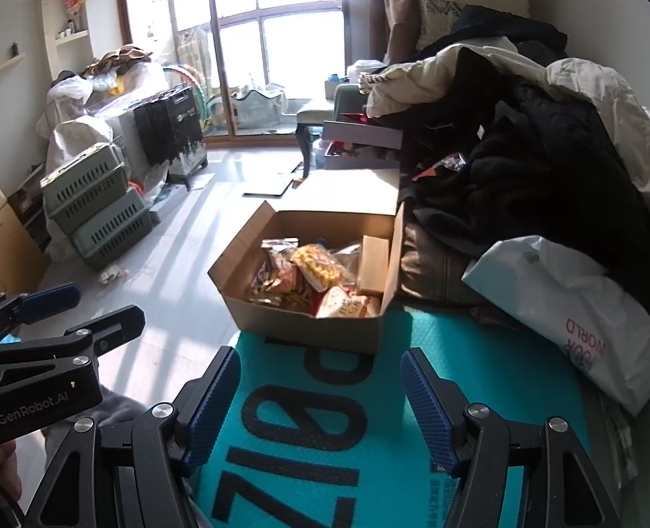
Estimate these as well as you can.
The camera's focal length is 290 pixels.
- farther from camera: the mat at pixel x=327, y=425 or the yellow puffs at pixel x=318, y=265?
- the yellow puffs
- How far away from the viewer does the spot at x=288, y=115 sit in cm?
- 252.3 cm
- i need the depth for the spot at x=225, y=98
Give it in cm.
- 195.5 cm
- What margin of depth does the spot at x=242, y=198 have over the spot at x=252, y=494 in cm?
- 130.6 cm
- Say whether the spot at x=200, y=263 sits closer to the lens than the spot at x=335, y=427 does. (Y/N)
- N
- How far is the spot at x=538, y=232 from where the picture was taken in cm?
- 35.8 cm
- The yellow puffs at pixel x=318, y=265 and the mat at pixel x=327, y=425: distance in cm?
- 23.7 cm
